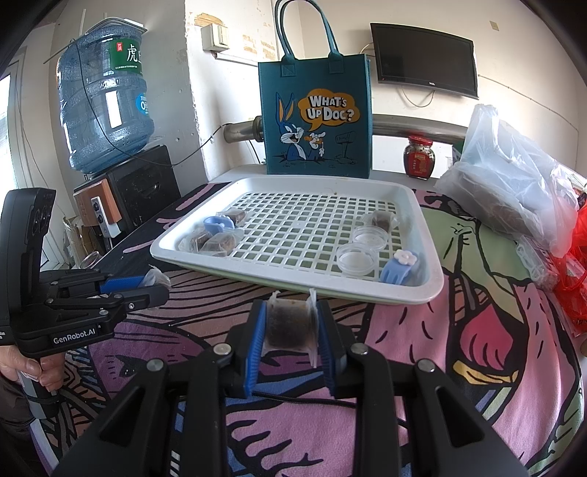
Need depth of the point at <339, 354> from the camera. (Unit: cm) approx. 7.3 centimeters
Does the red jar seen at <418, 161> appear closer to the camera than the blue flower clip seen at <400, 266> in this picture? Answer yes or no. no
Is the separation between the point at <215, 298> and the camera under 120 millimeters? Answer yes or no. no
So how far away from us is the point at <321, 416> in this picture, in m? approx. 0.115 meters
